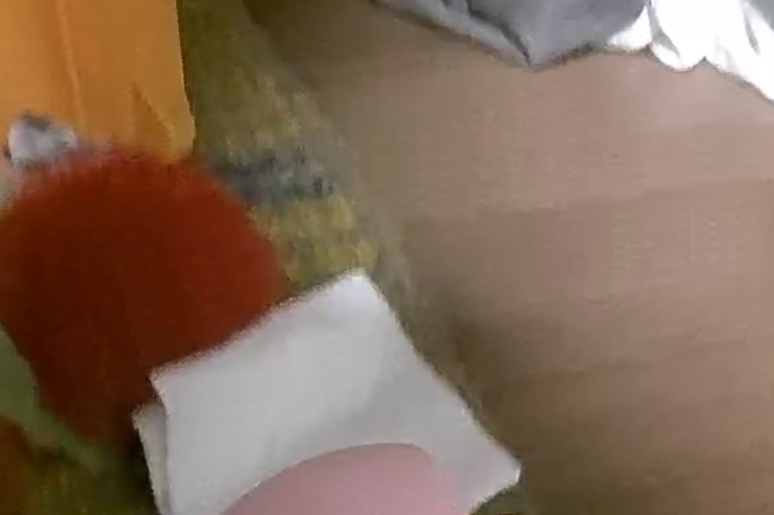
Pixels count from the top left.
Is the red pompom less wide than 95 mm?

yes

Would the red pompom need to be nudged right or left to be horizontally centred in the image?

right

